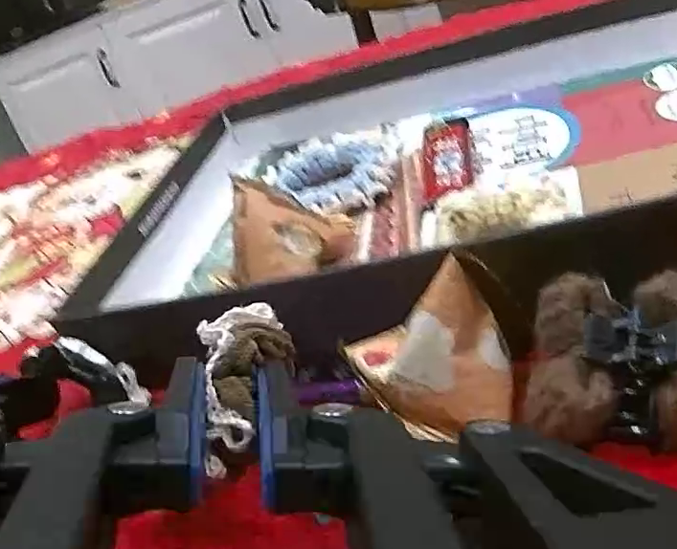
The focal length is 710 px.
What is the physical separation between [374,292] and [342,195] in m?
0.12

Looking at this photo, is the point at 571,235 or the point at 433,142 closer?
the point at 571,235

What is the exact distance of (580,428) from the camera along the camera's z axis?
16.9 cm

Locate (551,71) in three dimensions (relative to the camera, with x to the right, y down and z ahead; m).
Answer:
(0.120, -0.109, 0.372)

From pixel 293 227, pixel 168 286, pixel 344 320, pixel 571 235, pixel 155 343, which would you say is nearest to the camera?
pixel 571 235

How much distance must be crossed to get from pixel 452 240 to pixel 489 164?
8.9cm

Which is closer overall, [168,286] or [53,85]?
[168,286]

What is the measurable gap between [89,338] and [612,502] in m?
0.23

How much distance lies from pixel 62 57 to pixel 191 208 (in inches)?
70.06

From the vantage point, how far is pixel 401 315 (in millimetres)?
220

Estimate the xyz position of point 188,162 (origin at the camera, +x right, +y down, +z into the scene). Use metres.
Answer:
(-0.084, -0.063, 0.390)

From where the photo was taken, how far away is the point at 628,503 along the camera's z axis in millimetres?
73

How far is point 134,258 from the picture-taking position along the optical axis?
1.070 ft

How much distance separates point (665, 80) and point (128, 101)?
1840mm

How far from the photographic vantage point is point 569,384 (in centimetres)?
16.9

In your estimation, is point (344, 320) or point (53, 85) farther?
point (53, 85)

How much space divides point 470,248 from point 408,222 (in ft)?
0.33

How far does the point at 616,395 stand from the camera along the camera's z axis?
16.7 centimetres

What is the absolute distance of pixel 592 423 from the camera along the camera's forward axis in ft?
0.55

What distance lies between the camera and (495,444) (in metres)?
0.09

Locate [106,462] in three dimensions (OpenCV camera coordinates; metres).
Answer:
(-0.028, 0.024, 0.083)

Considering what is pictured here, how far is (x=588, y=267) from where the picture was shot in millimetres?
203

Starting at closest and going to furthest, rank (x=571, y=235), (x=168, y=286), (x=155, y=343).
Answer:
(x=571, y=235) < (x=155, y=343) < (x=168, y=286)
